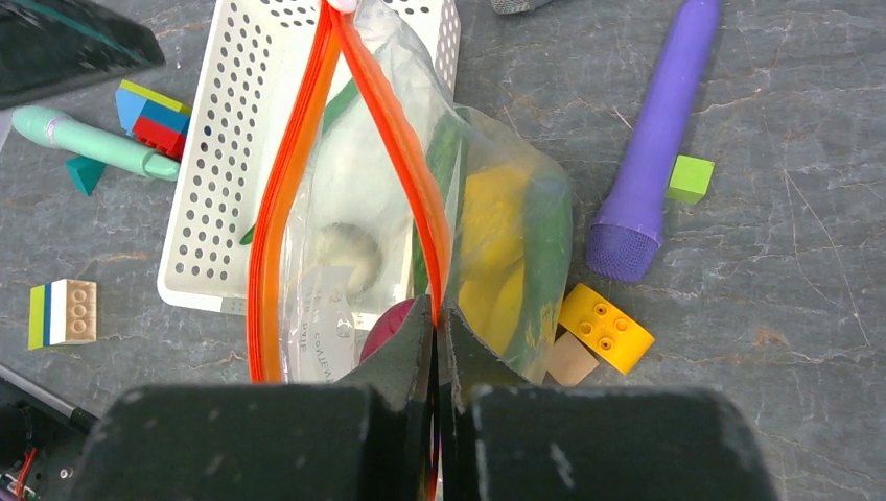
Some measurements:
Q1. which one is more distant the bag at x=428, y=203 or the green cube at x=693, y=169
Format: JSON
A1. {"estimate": "green cube"}

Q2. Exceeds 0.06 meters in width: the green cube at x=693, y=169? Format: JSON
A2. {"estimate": false}

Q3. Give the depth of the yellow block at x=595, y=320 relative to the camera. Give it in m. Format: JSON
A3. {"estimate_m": 0.302}

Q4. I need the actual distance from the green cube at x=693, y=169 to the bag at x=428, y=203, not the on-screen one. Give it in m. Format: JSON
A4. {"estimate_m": 0.256}

